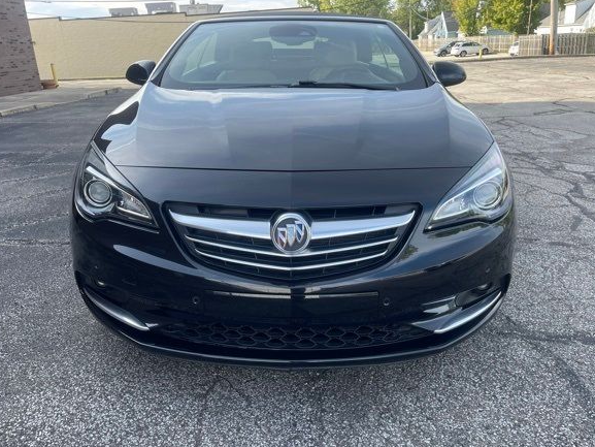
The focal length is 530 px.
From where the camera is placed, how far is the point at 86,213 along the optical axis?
200 centimetres

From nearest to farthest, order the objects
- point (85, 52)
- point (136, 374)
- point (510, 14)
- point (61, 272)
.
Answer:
1. point (136, 374)
2. point (61, 272)
3. point (85, 52)
4. point (510, 14)

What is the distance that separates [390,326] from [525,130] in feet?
21.9

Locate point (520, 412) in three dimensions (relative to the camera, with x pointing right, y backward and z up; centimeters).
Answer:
(83, -198, -71)

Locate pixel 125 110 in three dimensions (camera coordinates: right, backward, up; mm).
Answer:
(-866, -2632, 565)

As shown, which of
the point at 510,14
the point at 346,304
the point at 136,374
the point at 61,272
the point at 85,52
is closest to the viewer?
the point at 346,304

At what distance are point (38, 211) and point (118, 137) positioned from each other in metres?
2.68

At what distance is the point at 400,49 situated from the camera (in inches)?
131

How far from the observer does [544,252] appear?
11.2 feet

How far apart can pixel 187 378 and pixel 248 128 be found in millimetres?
1068

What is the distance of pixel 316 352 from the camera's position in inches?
73.1

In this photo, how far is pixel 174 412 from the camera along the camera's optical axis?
78.3 inches

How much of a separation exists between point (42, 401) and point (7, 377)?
275mm

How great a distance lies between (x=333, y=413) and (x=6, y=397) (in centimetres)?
130

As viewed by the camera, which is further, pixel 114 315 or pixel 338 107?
pixel 338 107

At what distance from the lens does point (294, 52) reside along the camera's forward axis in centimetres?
326

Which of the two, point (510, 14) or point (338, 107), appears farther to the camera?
point (510, 14)

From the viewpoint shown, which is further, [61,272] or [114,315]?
[61,272]

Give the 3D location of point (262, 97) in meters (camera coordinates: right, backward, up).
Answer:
(-0.18, -2.63, 0.63)

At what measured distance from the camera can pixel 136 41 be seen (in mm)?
37739

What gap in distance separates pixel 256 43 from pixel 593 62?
25.1 meters

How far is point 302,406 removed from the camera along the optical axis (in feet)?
6.64

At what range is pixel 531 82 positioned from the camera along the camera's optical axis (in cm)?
1566
